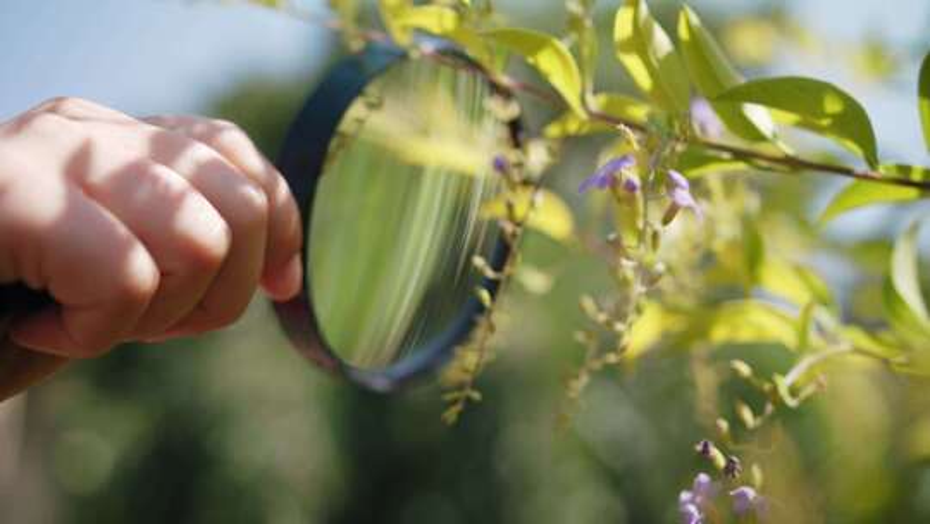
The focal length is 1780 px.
**Which is at less depth: the green leaf near 813,111 or the magnifying glass lens?**
the green leaf

**Please tell me whether the purple flower near 607,174 or the dark metal ring is farther from the camera.**
the dark metal ring

**What's the straight distance from the purple flower near 607,174 over to the green leaf near 813,111? Give it in centimetres.**
roughly 6.5 centimeters

